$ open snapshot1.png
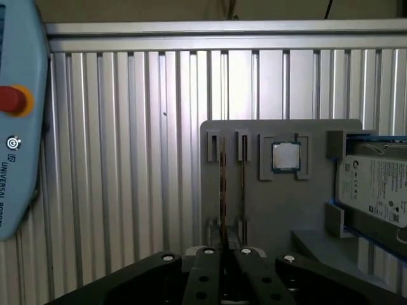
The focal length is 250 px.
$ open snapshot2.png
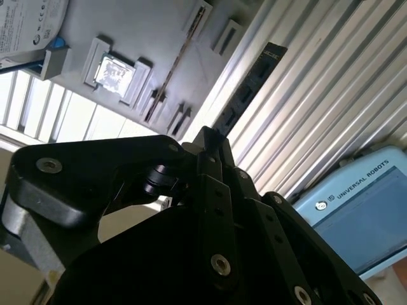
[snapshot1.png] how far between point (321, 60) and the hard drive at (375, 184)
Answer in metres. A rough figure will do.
0.17 m.
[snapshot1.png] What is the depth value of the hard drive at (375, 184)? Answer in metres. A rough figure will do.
0.25 m.
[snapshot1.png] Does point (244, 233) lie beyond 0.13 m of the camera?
Yep.
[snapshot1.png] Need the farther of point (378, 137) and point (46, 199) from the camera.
Point (46, 199).
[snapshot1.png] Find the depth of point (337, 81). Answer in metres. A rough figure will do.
0.32 m.
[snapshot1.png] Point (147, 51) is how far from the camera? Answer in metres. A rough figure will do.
0.32 m.
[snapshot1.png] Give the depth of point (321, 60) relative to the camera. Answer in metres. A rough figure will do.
0.32 m.
